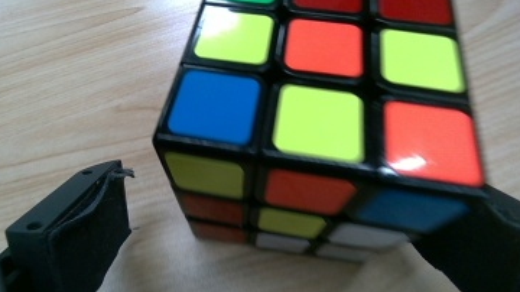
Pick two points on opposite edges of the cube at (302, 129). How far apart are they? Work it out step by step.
Actual size: about 5.2 cm
Edges: (156, 129), (474, 129)
Size in the image = 474 - 156 = 318 px
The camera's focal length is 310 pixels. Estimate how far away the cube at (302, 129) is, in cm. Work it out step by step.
Depth = focal length * actual size / size in the image = 310 * 5.2 / 318 = 5.1 cm
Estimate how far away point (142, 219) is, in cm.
10.7
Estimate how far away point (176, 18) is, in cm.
15.2
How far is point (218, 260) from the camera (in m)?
0.101
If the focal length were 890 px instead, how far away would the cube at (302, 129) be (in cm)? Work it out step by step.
Depth = focal length * actual size / size in the image = 890 * 5.2 / 318 = 14.6 cm
